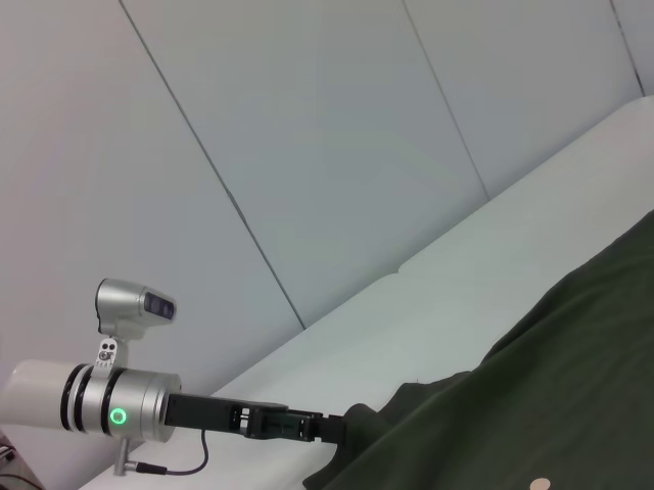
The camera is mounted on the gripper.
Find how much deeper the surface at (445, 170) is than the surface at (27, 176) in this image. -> 24.4 cm.
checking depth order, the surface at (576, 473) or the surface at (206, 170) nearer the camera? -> The surface at (576, 473).
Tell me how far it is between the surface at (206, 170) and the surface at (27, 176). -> 22.1 cm.
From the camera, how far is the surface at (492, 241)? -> 86.5 cm.
